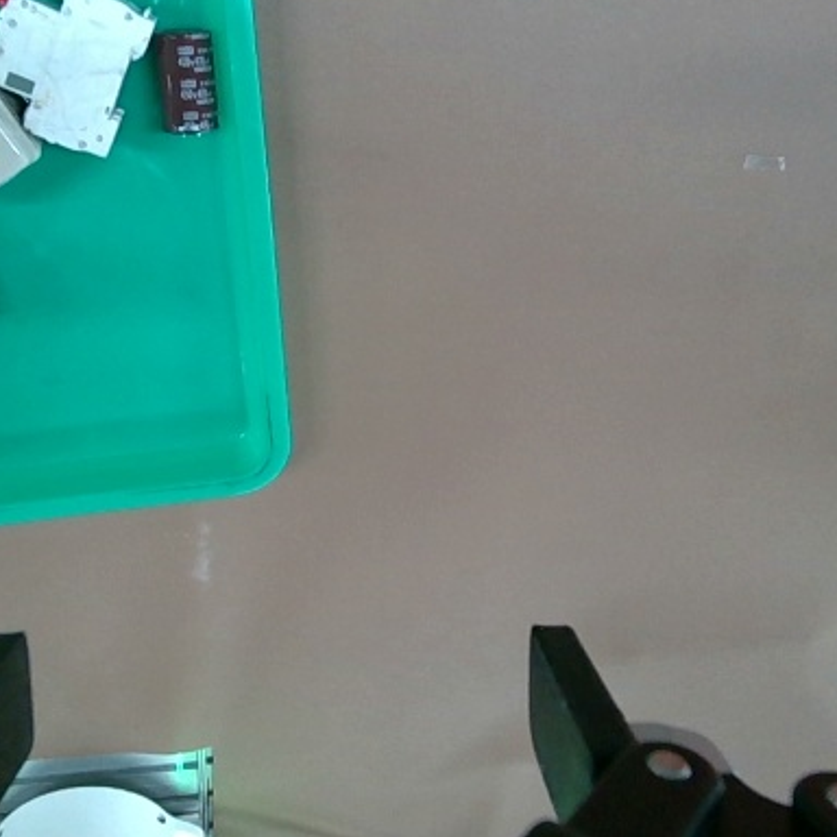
Seen from the wrist camera, the green tray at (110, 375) is offset from the fingertips by 13.1 cm left.
The forward offset of the green tray from the gripper's fingertips along the tool axis is 35.6 cm.
